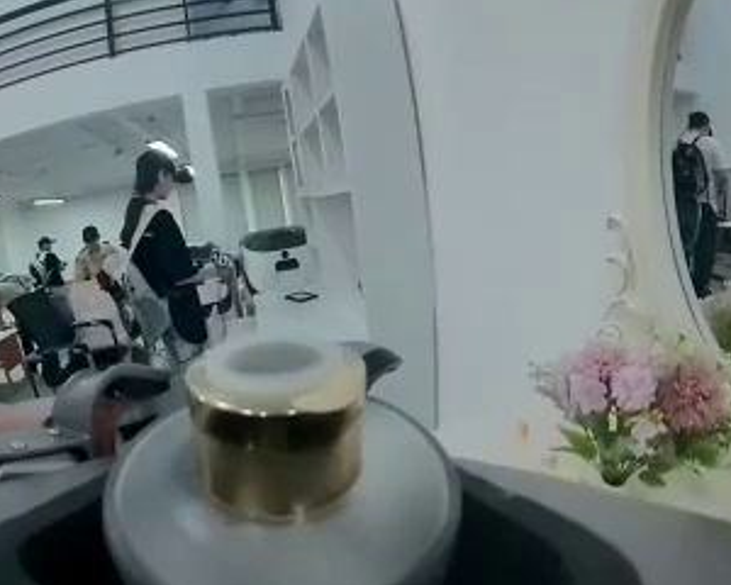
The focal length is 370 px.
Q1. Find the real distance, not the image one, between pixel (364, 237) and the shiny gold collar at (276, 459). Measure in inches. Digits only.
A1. 42.0

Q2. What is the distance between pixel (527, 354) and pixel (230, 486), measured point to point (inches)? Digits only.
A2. 32.3

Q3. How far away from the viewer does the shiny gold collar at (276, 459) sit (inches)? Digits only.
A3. 2.6

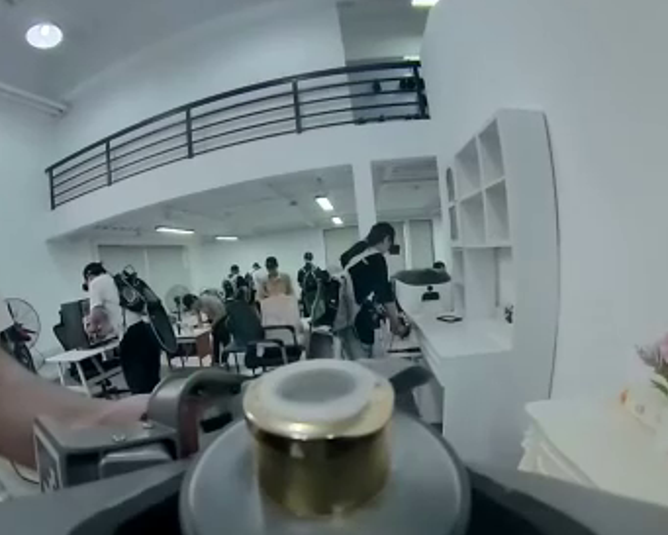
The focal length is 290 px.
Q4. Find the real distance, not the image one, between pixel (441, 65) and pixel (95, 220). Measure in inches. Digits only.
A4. 196.5

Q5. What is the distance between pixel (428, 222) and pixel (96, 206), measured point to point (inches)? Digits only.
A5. 217.1

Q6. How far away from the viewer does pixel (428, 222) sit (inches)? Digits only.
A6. 209.1

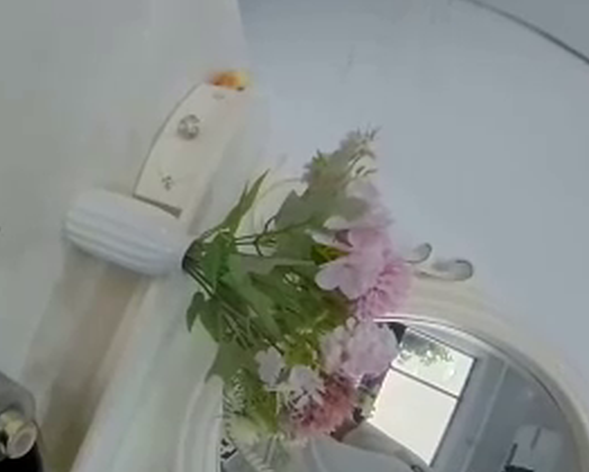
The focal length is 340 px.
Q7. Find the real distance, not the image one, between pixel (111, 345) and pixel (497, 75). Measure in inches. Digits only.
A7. 31.3

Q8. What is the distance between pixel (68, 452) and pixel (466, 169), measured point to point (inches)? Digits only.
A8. 25.7

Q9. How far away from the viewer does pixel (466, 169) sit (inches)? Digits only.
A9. 19.8

